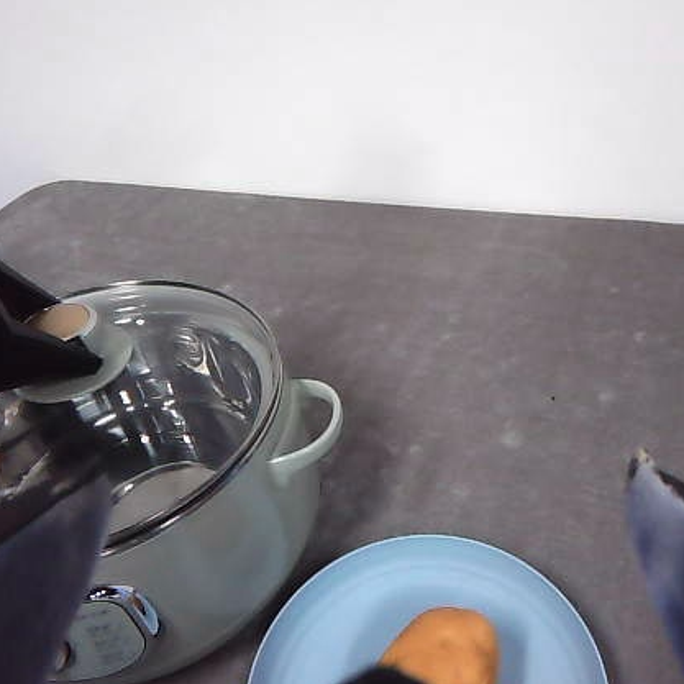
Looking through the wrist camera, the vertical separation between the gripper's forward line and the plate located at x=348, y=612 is 10.3 inches down.
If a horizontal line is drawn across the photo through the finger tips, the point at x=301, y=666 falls below it.
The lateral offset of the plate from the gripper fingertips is 0.5 inches to the left.
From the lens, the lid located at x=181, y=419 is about 21.8 inches away.
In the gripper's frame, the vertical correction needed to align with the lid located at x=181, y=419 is 7.3 inches down.
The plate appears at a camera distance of 18.5 inches.
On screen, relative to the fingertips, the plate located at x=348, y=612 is lower.
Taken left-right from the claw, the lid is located 5.5 inches to the left.
